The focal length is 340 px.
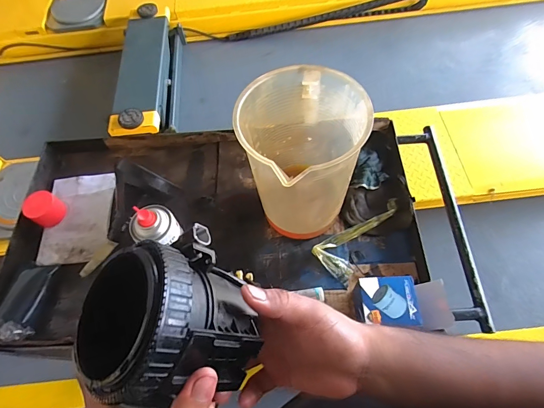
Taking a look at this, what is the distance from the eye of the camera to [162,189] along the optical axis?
0.673 m

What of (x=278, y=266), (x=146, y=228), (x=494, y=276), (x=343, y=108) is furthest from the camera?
(x=494, y=276)

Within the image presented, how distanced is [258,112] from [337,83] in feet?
0.438

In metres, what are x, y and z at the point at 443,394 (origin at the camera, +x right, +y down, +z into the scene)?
(0.143, 0.160, 0.288)

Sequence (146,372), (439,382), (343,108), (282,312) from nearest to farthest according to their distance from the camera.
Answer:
1. (146,372)
2. (282,312)
3. (439,382)
4. (343,108)

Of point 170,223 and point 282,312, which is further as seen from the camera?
point 170,223

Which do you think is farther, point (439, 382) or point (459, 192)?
point (459, 192)

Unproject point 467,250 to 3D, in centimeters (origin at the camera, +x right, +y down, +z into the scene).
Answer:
(37.2, 8.9, 65.3)

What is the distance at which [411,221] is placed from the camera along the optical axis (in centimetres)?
66.1

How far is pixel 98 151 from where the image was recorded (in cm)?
89.5

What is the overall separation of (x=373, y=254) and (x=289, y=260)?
164mm

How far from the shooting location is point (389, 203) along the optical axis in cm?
69.6

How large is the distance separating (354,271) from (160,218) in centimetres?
36.7

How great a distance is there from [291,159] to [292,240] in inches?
6.51

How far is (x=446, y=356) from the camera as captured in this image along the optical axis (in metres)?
0.294

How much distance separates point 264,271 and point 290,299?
1.314 ft

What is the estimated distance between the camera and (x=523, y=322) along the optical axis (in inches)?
54.65

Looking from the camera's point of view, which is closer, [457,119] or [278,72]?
[278,72]

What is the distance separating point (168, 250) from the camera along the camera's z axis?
0.744 ft

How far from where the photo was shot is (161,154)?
841 mm

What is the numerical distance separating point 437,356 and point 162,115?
1.898 m

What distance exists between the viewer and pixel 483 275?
144.2 centimetres

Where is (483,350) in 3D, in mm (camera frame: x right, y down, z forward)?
(188, 130, 305)
